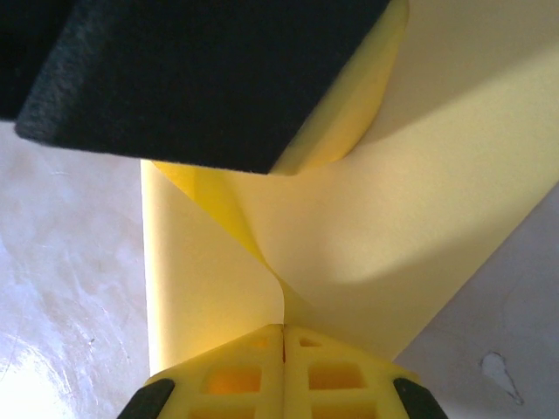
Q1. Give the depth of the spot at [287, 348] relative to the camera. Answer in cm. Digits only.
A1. 7.6

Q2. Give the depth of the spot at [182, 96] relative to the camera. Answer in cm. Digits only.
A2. 4.6

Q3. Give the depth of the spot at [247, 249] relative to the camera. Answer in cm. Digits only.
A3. 10.1

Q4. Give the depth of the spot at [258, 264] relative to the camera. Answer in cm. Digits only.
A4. 9.9

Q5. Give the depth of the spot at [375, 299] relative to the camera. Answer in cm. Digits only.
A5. 8.9

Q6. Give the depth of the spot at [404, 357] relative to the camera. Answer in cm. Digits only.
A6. 8.6

